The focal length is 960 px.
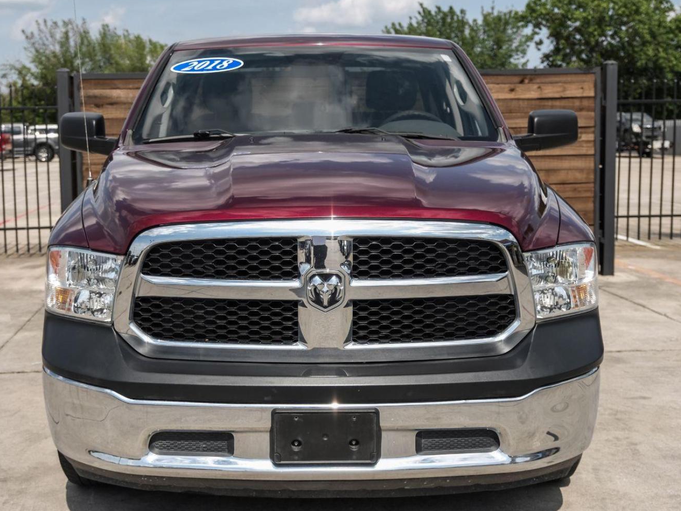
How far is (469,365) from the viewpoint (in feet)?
9.95

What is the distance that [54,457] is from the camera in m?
4.31

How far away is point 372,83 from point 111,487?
2.19 meters

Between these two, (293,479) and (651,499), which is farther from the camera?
(651,499)

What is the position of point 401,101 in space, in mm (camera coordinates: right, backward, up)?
(287, -4535, 725)

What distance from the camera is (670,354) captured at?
6.21 m

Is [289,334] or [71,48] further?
[71,48]

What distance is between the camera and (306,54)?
4.74m

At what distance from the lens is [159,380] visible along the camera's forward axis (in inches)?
117

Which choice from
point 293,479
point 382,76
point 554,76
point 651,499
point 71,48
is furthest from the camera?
point 71,48

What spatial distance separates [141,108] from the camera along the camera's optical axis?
14.9 feet

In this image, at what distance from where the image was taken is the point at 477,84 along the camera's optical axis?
4701mm

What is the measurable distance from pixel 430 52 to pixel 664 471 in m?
2.28

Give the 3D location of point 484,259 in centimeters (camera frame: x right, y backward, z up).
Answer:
(46, -309, -1)

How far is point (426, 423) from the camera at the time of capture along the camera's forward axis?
297 centimetres

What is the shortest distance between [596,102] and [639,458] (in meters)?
6.08

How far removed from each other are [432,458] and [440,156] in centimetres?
125

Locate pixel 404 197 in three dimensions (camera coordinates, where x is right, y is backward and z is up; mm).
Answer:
(207, -3110, 186)

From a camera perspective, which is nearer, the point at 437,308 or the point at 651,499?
the point at 437,308

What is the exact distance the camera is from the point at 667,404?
5.11 metres

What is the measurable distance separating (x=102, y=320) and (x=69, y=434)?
403 millimetres

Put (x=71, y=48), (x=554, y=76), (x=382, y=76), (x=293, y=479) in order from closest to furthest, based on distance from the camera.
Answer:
(x=293, y=479) → (x=382, y=76) → (x=554, y=76) → (x=71, y=48)

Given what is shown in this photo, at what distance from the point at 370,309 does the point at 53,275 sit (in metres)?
1.11
